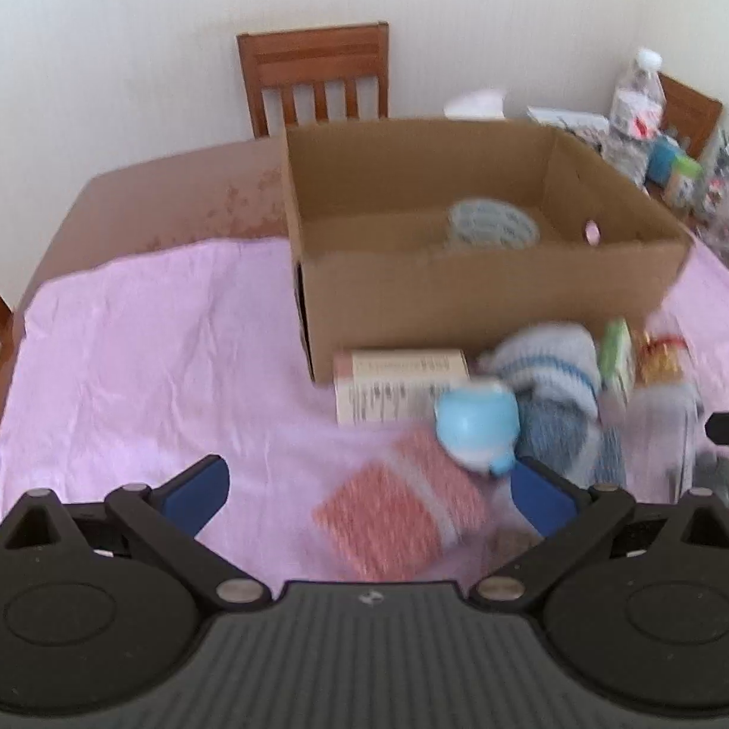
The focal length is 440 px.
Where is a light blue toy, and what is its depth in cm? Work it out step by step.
Location: (474, 426)
Edges: (436, 432), (520, 427)
Size in the image = sqrt((520 - 436)^2 + (432 - 427)^2) = 84 px
Actual size: about 4.6 cm
Distance = focal length * actual size / size in the image = 440 * 4.6 / 84 = 24.1 cm
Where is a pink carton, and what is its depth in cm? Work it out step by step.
Location: (400, 384)
Edges: (399, 350), (403, 420)
Size in the image = sqrt((403 - 399)^2 + (420 - 350)^2) = 70 px
Actual size: about 4.4 cm
Distance = focal length * actual size / size in the image = 440 * 4.4 / 70 = 27.7 cm
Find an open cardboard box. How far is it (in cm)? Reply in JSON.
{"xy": [471, 289], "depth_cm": 25.2}
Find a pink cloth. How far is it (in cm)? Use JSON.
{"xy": [138, 343], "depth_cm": 32.1}
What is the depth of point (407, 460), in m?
0.229
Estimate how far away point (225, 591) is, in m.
0.060
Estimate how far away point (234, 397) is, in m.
0.290
